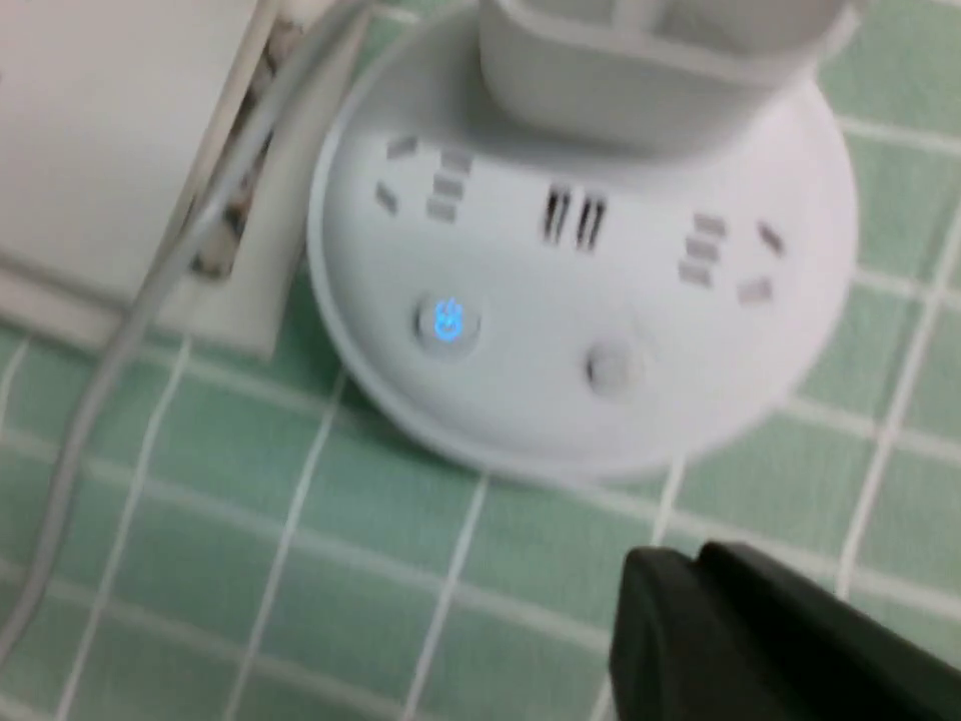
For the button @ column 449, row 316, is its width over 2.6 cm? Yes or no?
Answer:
No
